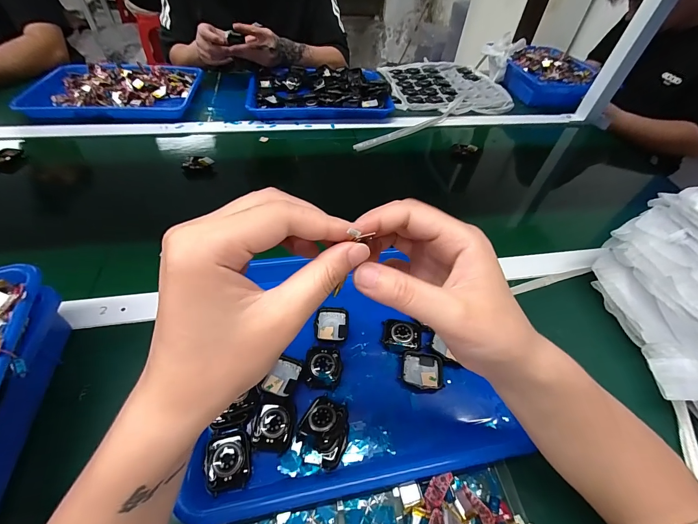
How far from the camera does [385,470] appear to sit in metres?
0.290

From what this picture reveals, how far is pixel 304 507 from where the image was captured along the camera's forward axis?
0.891 feet

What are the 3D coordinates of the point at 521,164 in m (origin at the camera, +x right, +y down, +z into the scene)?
(0.595, -0.336, 1.106)

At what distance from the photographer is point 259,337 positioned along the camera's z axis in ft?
0.438

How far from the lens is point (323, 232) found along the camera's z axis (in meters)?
0.148

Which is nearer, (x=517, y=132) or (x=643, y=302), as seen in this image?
(x=643, y=302)

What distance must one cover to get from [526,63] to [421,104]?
343mm

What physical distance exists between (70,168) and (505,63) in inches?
61.36

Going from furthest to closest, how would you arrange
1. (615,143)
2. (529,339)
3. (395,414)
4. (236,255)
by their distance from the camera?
(615,143) → (395,414) → (529,339) → (236,255)

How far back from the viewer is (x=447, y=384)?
337 millimetres

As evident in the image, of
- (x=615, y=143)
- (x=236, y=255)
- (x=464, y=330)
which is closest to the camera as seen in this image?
(x=236, y=255)

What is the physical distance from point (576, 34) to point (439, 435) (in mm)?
1828

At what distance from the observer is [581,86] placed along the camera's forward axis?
80.6cm

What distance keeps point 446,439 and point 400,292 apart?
225 mm

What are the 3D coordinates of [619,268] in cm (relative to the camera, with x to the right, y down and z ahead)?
(34.6, 0.9, 41.0)

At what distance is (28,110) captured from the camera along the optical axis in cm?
67.2

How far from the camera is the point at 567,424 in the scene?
20.9 centimetres

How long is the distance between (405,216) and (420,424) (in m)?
0.230

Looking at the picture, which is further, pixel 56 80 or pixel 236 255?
pixel 56 80

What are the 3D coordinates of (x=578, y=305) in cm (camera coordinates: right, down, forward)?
(31.0, 5.9, 43.3)

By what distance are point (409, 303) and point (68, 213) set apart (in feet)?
5.287

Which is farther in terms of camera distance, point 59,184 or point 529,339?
point 59,184

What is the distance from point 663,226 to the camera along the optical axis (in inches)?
14.77
